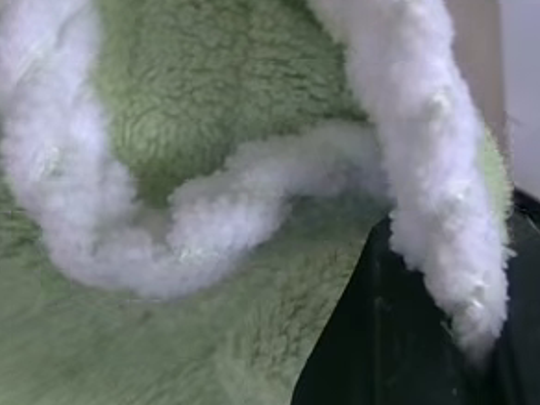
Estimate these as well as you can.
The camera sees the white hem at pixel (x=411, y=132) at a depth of 0.07 m.
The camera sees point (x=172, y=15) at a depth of 0.09 m.
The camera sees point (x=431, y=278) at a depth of 0.07 m.
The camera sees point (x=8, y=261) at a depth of 0.10 m.
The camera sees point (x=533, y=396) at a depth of 0.06 m.
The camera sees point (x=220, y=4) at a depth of 0.09 m.
